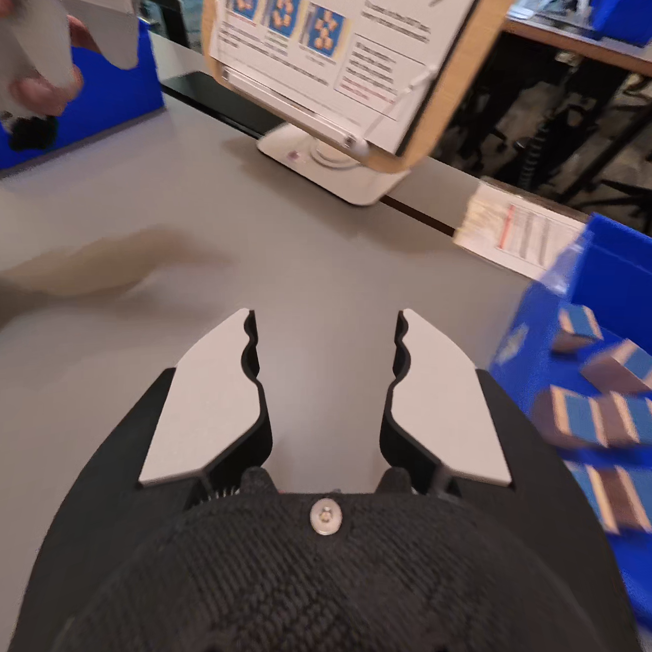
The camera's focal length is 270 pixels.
I want to know how far the blue bin at pixel (621, 275) is from the camera. Roughly is fine.
approx. 29 cm
State how much farther from the camera point (331, 264) is than point (543, 470). Roughly is fine.
approx. 28 cm
Check if point (350, 350) is closer to camera than point (320, 556). (Y/N)
N
How far is point (350, 350) to the blue bin at pixel (621, 275)? Roughly is fine.
approx. 30 cm
How far does point (631, 405) lie from the point of view of this shot? Roughly is fine.
approx. 24 cm
